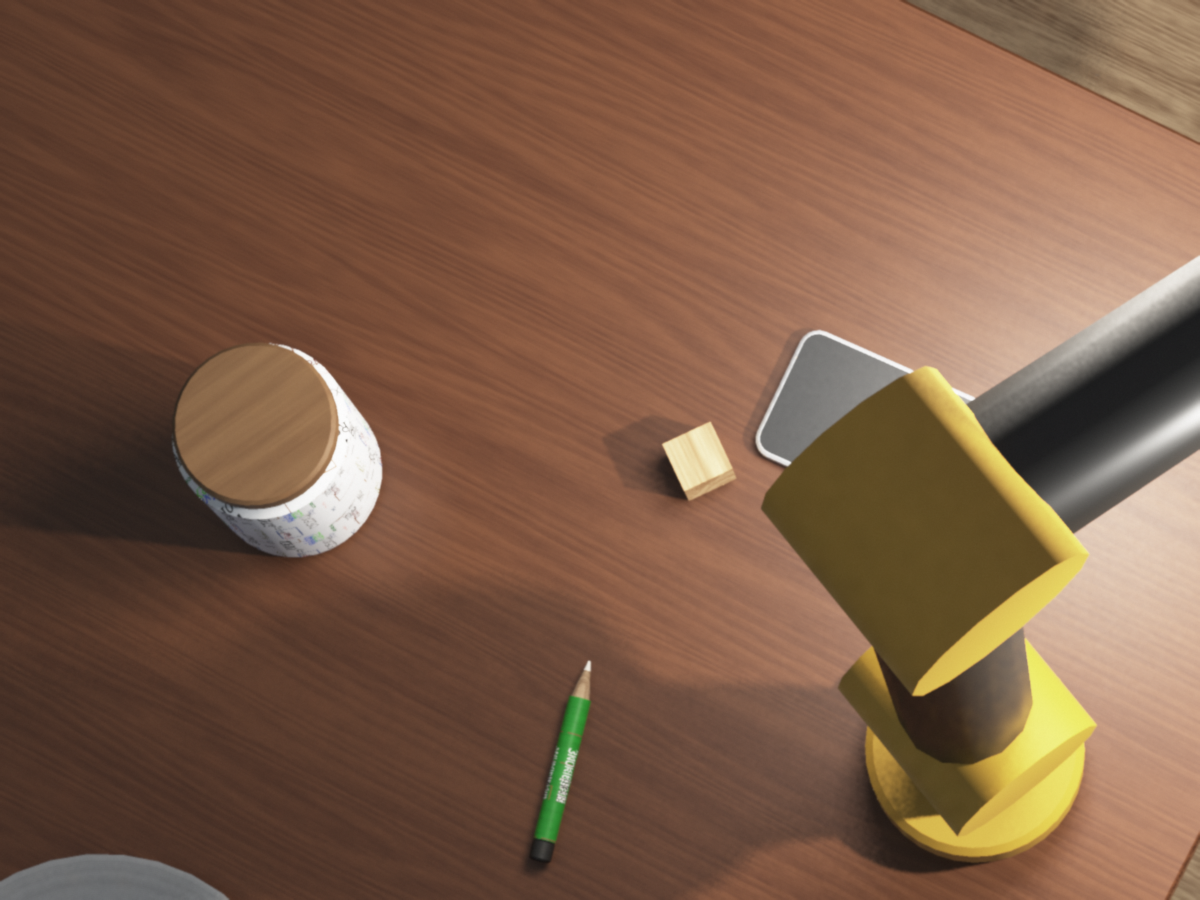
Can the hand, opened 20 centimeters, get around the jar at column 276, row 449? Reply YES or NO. YES
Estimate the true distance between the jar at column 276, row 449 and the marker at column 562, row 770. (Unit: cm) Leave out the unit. 23
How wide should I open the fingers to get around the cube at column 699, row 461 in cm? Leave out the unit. 3
